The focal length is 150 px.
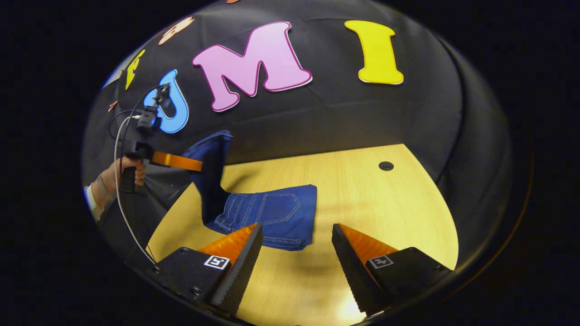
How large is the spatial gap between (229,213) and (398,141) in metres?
0.683

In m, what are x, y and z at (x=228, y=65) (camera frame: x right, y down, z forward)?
(-0.204, -0.376, 0.329)

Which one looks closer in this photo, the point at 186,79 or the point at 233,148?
the point at 186,79

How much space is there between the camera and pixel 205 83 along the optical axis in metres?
0.375

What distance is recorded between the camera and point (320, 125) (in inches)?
18.83

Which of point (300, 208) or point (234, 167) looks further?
point (234, 167)

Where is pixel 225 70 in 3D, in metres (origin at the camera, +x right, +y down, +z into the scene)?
(-0.216, -0.363, 0.343)

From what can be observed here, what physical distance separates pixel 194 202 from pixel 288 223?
52.4 centimetres

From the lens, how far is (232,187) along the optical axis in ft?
1.911

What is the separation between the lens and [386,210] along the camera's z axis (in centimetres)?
28.9

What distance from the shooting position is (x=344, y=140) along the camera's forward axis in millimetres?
513

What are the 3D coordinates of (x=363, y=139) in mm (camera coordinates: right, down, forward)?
(273, -115, 492)

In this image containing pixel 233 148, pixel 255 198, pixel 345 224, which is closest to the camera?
pixel 345 224

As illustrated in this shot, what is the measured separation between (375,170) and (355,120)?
0.672 ft

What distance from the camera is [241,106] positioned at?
44.9cm

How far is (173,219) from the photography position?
1.619 ft

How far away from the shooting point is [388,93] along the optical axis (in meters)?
0.329

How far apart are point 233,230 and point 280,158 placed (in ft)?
1.306

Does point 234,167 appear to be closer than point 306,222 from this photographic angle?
No

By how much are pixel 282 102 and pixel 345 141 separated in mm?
279

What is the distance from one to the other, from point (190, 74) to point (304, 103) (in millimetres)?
473

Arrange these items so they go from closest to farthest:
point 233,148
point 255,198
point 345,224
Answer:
point 345,224 < point 255,198 < point 233,148

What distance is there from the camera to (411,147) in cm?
45.8
